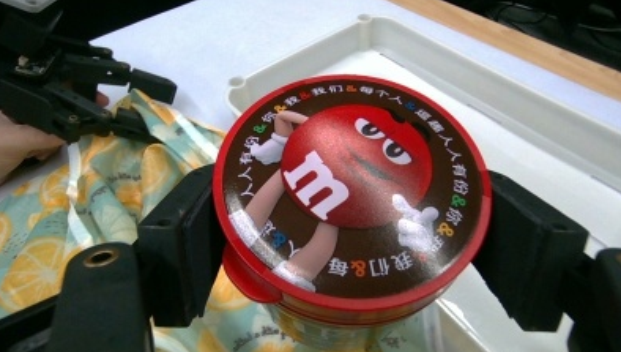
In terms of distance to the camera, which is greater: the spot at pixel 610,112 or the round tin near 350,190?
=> It's the spot at pixel 610,112.
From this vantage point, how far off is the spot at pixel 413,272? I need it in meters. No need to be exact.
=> 0.07 meters or so.
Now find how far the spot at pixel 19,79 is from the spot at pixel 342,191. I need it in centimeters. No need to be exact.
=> Straight line: 27 centimeters.
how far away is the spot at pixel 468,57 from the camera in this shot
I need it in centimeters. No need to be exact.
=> The camera is 31 centimeters from the spot at pixel 468,57.
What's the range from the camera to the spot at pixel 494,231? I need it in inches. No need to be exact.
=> Estimated at 3 inches.
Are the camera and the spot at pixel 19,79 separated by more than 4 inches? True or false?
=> True.
